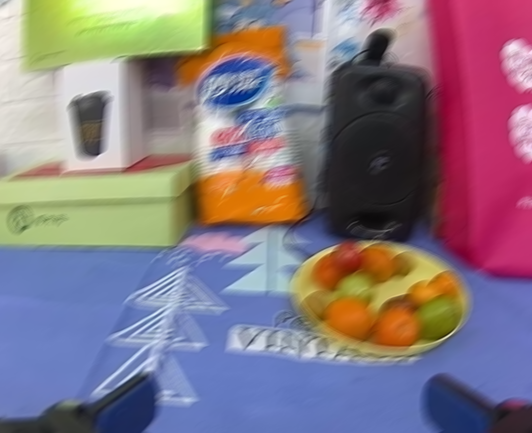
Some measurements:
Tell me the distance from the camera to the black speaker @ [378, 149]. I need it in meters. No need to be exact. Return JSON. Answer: {"result_m": 0.50}
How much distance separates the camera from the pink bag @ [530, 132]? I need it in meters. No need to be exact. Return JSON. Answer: {"result_m": 0.46}
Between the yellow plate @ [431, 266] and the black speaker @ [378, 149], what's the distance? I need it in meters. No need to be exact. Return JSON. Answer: {"result_m": 0.16}
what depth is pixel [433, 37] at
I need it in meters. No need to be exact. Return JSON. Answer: {"result_m": 0.52}
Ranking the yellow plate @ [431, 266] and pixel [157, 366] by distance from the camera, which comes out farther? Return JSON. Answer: {"result": "yellow plate @ [431, 266]"}
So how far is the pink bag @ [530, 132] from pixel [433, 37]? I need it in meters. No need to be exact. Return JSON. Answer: {"result_m": 0.19}
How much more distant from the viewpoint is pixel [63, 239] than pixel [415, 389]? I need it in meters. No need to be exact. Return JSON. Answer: {"result_m": 0.20}
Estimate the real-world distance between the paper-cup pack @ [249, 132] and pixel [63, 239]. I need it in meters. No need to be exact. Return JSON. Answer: {"result_m": 0.29}
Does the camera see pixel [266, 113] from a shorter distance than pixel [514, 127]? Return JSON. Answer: {"result": false}
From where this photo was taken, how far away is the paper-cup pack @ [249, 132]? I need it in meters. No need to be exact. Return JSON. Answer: {"result_m": 0.55}
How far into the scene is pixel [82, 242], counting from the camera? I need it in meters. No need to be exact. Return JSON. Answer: {"result_m": 0.51}
